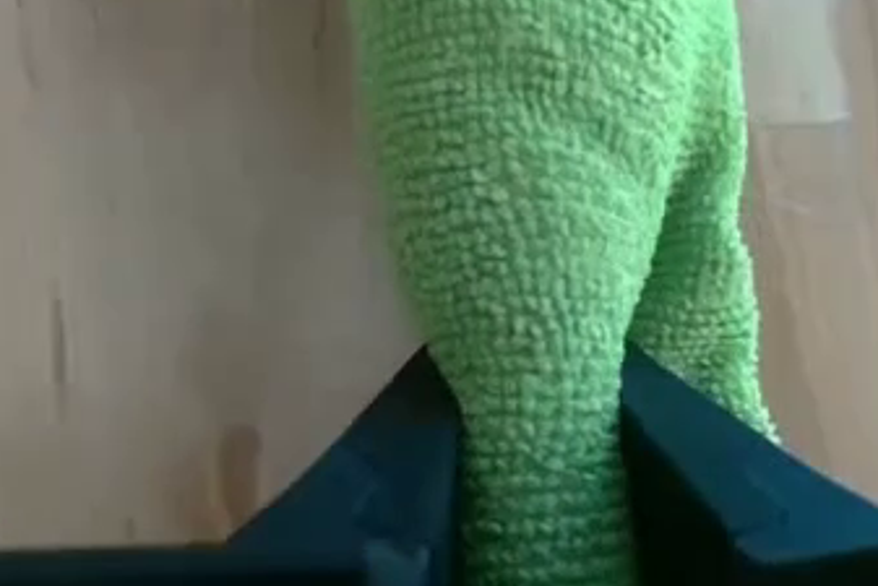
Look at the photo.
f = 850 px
Quick sanity check: is the lime green microfiber towel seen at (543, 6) closer than 0.02m to the end effector tips?
(A) No
(B) Yes
A
